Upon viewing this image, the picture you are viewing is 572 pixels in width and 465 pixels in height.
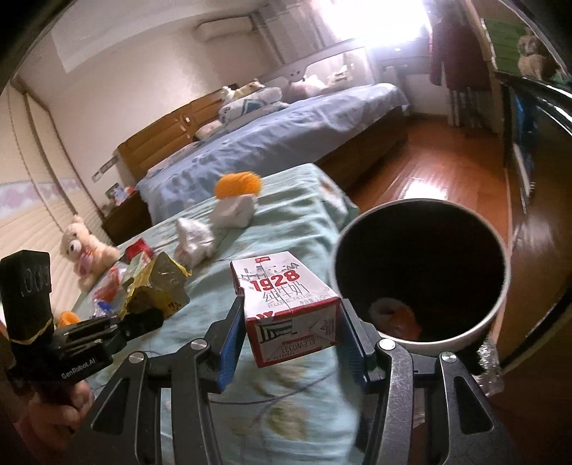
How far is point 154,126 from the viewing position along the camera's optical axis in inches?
75.22

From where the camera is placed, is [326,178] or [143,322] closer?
[143,322]

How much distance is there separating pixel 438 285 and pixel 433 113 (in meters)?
2.435

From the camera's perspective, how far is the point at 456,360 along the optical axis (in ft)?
0.194

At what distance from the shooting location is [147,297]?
0.496 feet

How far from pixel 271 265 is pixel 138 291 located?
0.375 feet

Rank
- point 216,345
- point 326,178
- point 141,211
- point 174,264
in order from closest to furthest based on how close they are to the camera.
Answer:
point 216,345
point 174,264
point 326,178
point 141,211

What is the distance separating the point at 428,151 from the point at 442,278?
148.3 cm

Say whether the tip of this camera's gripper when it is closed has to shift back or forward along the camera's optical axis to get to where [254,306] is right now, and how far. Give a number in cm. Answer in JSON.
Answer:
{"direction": "back", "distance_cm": 2.9}

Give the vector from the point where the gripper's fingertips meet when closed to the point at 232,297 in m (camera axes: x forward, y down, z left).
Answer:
(0.100, 0.019, 0.063)

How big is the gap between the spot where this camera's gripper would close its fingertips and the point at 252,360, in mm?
74

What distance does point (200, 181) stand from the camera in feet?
2.073

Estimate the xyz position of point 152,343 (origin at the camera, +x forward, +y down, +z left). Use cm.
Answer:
(21.5, 12.2, 17.1)

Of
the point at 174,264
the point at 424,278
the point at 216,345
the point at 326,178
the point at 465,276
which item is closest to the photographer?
the point at 216,345

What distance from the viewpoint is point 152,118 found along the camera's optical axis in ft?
6.225

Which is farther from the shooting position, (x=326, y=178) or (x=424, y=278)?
(x=326, y=178)

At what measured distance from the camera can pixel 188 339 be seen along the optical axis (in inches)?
7.96

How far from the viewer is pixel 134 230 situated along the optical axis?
1.894 m

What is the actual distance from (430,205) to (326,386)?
0.246 metres

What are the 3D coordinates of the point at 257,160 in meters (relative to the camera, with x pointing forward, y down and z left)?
(0.718, -0.293, 0.113)

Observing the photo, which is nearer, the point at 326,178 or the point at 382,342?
the point at 382,342

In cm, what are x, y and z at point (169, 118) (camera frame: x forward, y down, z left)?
(199.0, -149.3, 141.8)

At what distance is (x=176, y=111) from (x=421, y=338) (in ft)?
9.546

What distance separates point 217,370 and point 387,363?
0.063 m

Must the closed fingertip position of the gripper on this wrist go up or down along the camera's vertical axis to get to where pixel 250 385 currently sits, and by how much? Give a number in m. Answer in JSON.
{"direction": "down", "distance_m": 0.072}

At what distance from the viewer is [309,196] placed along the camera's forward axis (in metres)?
0.318

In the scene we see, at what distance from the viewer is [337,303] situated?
0.103 m
